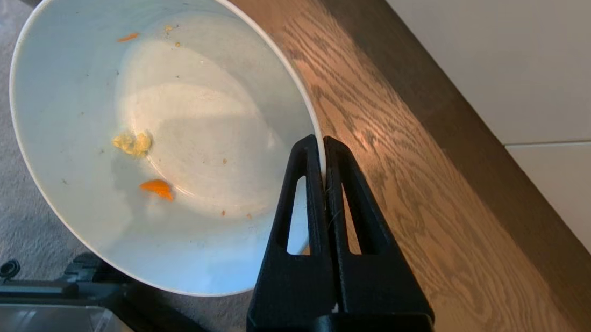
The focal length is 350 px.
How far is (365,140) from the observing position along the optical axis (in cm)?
66.7

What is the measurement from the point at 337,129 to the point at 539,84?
13.22 inches

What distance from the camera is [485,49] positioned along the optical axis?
1.435 feet

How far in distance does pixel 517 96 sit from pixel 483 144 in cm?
24.5

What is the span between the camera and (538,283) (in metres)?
0.683

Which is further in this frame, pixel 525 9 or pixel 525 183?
pixel 525 183

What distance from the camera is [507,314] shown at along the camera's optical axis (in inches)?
26.82

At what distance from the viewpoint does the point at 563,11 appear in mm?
311

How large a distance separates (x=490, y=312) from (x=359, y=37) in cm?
59.3

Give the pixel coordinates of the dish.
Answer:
(82, 105)

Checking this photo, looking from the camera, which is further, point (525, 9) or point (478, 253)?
point (478, 253)

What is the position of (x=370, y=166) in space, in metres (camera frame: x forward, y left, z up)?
(0.667, -0.144, -0.002)

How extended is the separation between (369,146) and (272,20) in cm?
30.6

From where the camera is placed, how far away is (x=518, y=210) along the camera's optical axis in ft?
2.233

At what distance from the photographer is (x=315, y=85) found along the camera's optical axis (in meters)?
0.659

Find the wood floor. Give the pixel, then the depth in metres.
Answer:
(410, 190), 0.673 metres

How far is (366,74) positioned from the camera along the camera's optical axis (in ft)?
2.182

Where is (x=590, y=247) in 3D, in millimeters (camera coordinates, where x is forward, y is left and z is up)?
(551, -467, -130)
